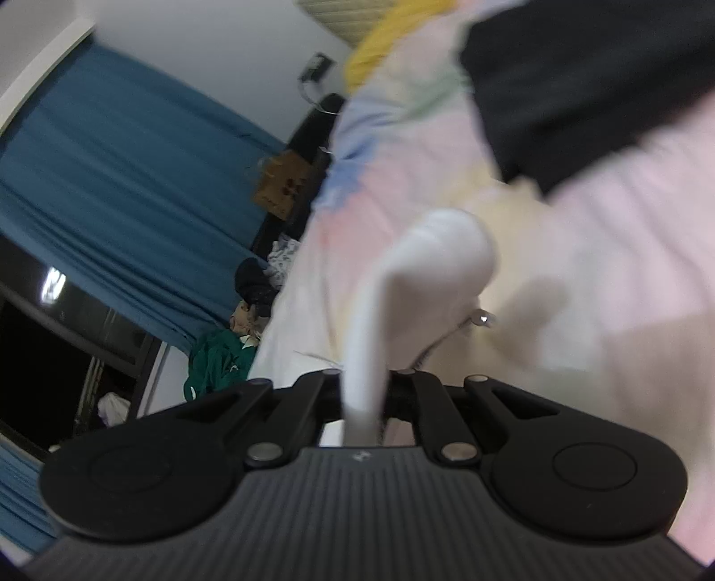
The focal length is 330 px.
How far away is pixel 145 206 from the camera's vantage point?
1.502m

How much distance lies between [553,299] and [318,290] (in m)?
0.437

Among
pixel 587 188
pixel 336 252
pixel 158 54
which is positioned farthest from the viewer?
pixel 158 54

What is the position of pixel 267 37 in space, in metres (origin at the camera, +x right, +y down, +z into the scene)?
(-0.472, -1.189, 1.242)

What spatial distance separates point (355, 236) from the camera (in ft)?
1.940

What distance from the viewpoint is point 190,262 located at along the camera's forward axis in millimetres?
1638

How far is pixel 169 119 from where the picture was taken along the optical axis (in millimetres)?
1577

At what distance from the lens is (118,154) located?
1.393 m

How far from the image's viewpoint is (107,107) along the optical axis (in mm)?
1323

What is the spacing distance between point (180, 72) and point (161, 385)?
1868mm

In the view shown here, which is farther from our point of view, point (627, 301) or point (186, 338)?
point (186, 338)

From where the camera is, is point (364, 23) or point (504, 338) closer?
point (504, 338)

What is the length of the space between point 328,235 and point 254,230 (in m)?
1.313

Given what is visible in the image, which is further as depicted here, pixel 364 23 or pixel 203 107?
pixel 203 107

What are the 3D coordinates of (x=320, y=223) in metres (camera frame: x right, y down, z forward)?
(-0.102, -0.135, 0.754)

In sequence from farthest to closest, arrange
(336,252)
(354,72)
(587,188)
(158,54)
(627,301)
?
1. (158,54)
2. (354,72)
3. (336,252)
4. (587,188)
5. (627,301)

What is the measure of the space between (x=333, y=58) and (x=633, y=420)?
1670mm

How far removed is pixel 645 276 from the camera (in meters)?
0.177

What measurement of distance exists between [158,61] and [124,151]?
634mm

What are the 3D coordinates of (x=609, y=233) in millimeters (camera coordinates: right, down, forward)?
(196, -39, 210)

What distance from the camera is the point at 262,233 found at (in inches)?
71.00

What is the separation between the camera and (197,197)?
1.677 metres

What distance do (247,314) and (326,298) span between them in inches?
44.46
